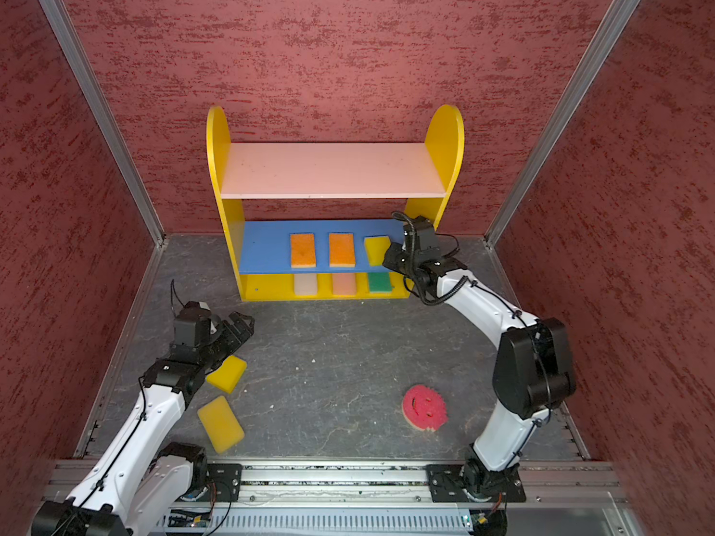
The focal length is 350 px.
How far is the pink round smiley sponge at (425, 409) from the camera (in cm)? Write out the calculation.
Actual size: about 10.4 cm
Edges: (410, 424), (440, 394)
Size in the image = sqrt((440 - 410)^2 + (424 - 394)^2) = 42 px
Depth = focal length * actual size / size in the image = 350 * 10.4 / 42 = 86.7 cm
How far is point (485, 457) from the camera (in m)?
0.639
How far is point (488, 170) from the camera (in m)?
1.075
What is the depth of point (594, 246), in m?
0.834
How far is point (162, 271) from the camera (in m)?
1.136
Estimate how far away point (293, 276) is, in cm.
107.6
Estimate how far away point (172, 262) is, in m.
1.161
